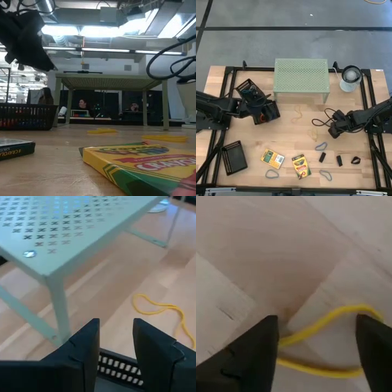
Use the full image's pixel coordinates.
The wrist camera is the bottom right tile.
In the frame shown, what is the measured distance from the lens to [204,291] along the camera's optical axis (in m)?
0.103

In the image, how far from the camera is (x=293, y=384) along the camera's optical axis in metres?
0.108

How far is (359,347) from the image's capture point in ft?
0.334

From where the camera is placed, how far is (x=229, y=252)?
3.99 inches

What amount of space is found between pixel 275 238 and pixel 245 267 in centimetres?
1.7

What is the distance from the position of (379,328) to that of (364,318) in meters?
0.011

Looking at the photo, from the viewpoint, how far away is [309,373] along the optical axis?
107 millimetres

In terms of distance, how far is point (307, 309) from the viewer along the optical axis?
0.342ft

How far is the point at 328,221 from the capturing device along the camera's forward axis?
0.329ft

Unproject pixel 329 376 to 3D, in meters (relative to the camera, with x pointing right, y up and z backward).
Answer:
(0.015, -0.034, -0.107)

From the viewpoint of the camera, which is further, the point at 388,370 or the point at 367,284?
the point at 367,284

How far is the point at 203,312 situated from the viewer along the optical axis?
0.341 feet

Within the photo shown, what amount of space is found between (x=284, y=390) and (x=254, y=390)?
40 mm

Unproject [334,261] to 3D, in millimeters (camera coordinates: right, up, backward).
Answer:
(17, 13, -102)

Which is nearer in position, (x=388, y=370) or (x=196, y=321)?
(x=388, y=370)

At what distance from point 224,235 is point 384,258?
66 mm

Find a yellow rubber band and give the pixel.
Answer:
(336, 314)

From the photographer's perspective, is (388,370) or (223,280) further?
(223,280)
